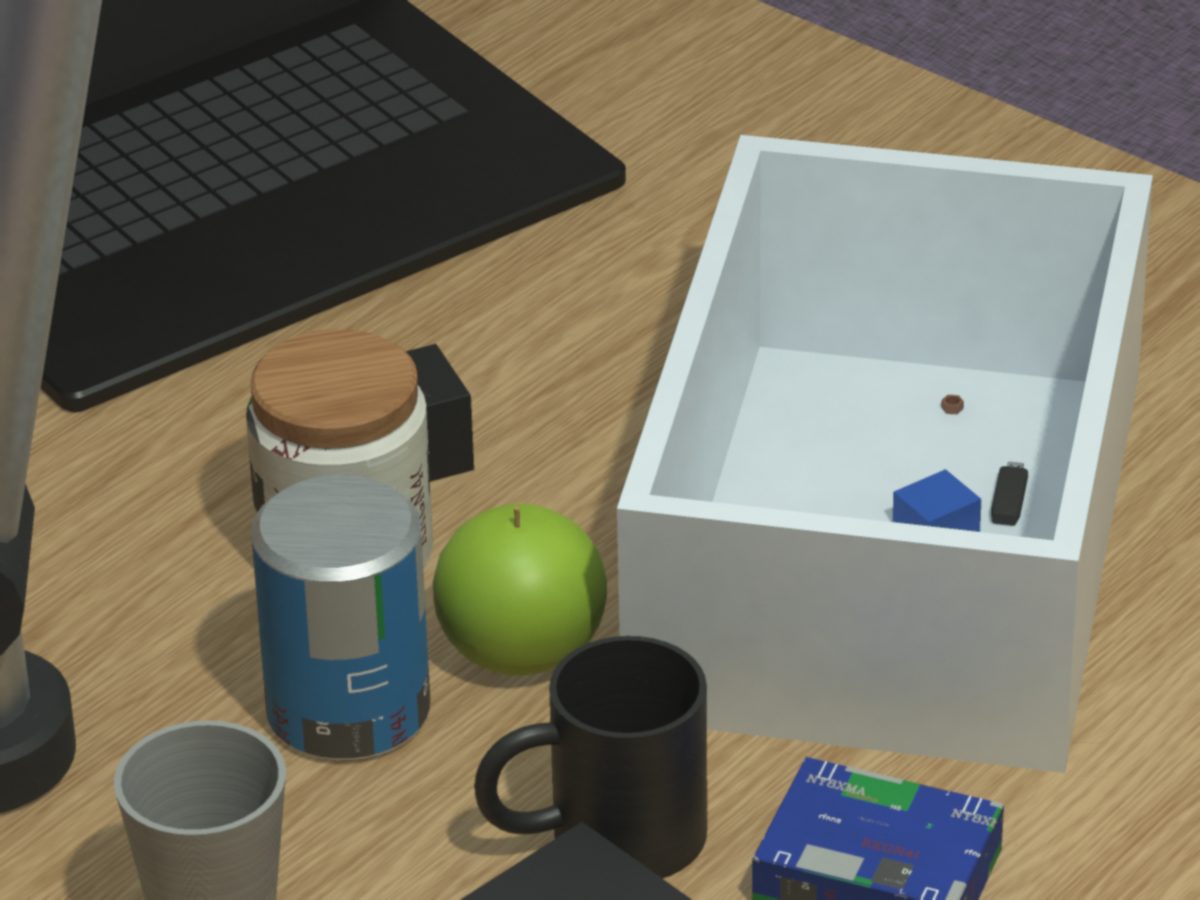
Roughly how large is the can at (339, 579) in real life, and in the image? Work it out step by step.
Real span ≈ 12.7 cm
Edge pixels: (331, 475), (355, 759)
Span in pixels = sqrt((355 - 331)^2 + (759 - 475)^2) = 285 px
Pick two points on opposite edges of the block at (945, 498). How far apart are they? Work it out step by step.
Real span ≈ 4.2 cm
Edge pixels: (893, 493), (981, 503)
Span in pixels = sqrt((981 - 893)^2 + (503 - 493)^2) = 89 px
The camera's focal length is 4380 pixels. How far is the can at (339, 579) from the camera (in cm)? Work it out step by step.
Depth = focal length * real span / span in pixels = 4380 * 12.7 / 285 = 195.2 cm
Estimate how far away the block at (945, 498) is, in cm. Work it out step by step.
Depth = focal length * real span / span in pixels = 4380 * 4.2 / 89 = 206.7 cm
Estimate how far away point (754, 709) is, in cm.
194.9
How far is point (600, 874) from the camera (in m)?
1.833
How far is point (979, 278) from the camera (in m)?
2.137
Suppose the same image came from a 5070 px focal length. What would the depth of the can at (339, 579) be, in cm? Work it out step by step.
Depth = focal length * real span / span in pixels = 5070 * 12.7 / 285 = 225.9 cm
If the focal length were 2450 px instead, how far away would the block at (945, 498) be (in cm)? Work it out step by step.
Depth = focal length * real span / span in pixels = 2450 * 4.2 / 89 = 115.6 cm
